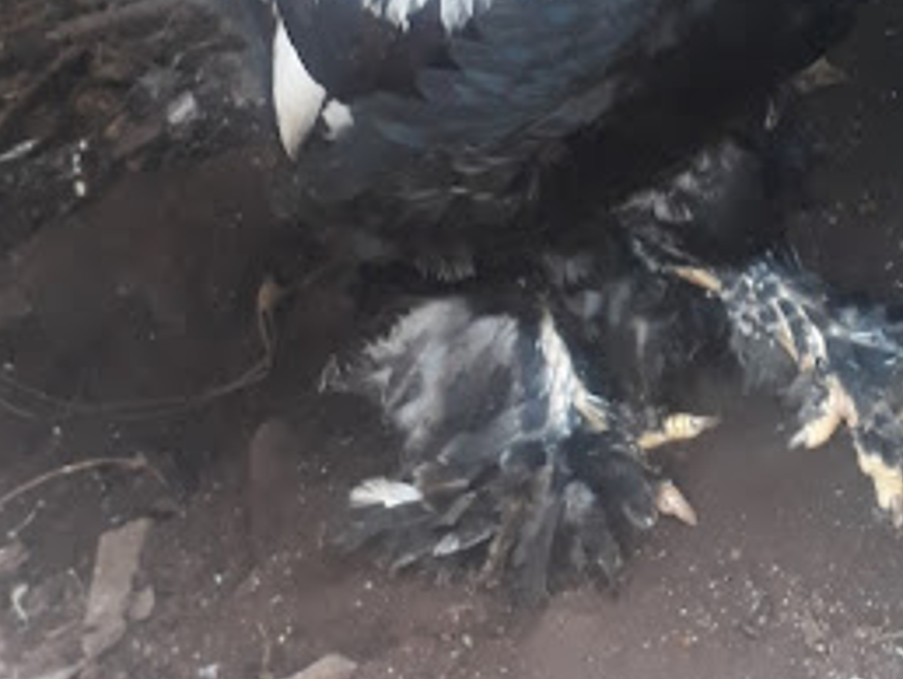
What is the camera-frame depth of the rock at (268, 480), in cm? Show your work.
Opposite edges: (272, 418), (266, 557)
Real size across the line of sight ≈ 7.3 cm
Size in pixels = √((272 − 266)² + (557 − 418)²) = 139 px
Focal length ≈ 1800 px
Depth = focal length × real size / size in pixels = 1800 × 7.3 / 139 = 94.5 cm
